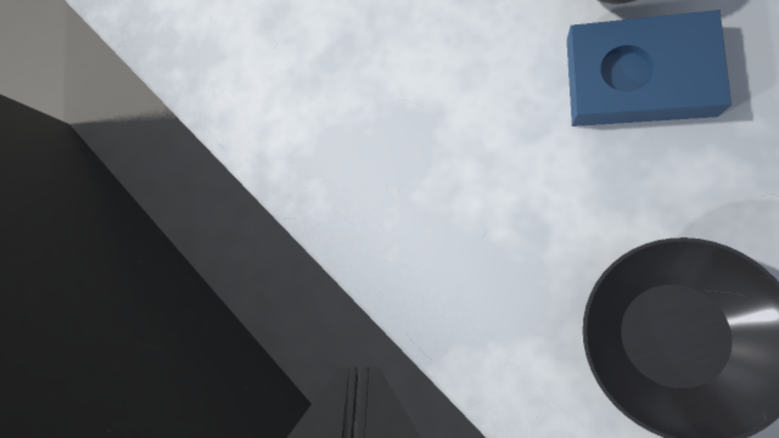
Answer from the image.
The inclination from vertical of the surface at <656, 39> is 90°.
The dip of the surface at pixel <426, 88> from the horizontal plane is 0°.
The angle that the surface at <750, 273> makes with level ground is 47°.
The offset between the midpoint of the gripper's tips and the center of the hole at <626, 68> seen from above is 16.9 centimeters.
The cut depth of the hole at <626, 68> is 0.7 centimeters.
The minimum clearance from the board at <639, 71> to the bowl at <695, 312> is 6.4 centimeters.
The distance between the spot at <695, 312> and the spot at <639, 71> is 12.1 centimeters.
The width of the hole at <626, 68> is 2.5 centimeters.
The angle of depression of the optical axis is 75°.
